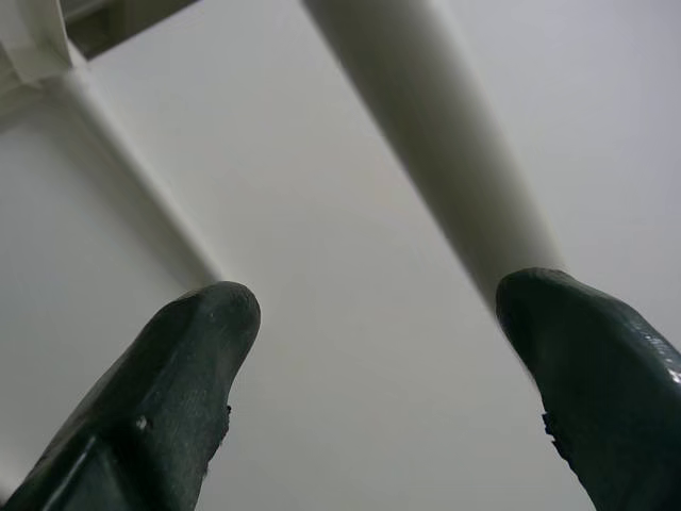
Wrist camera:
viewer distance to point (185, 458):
2.6 inches
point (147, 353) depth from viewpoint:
2.6 inches
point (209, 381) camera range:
2.9 inches
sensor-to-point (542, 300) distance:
3.4 inches
